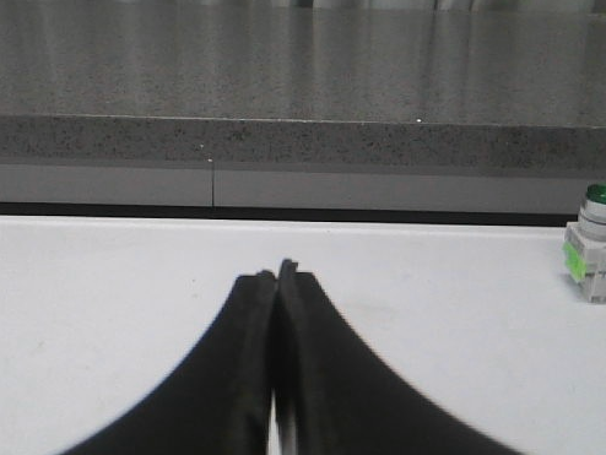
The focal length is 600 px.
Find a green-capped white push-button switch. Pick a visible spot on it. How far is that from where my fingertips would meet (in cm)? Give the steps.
Where the fingertips would meet: pixel (271, 348), depth: about 11.6 cm
Green-capped white push-button switch: pixel (599, 259), depth: about 42.1 cm
Ahead = object depth - fingertip depth = 42.1 - 11.6 = 30.5 cm
Right of the fingertips: about 22.5 cm
Down from the fingertips: about 2.4 cm
Distance = sqrt(ahead^2 + right^2 + down^2) = sqrt(30.5^2 + 22.5^2 + 2.4^2) = 38.0 cm
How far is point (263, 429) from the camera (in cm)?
6.2
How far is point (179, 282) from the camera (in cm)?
44.3
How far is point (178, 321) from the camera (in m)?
0.402
